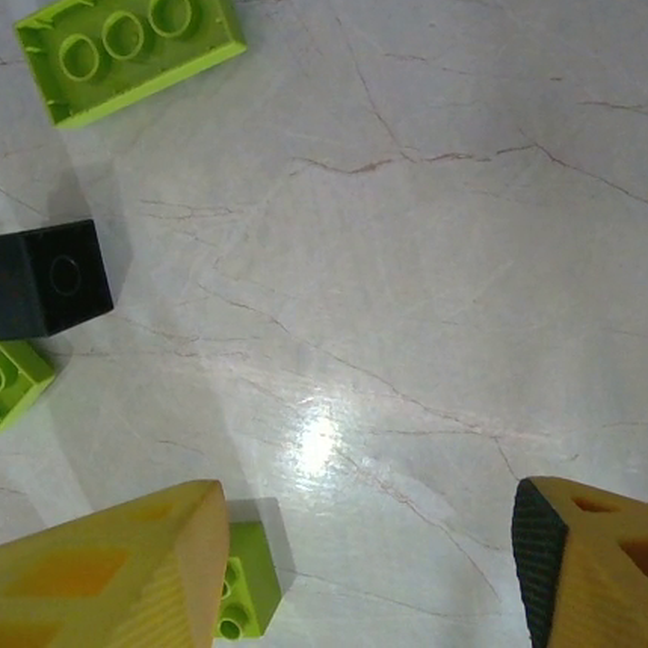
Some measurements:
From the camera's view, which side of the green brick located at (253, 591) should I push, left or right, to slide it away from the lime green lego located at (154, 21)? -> left
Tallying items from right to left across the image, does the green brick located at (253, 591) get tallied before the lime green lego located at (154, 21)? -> yes
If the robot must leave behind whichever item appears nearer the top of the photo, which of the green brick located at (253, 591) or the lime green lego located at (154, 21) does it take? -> the green brick
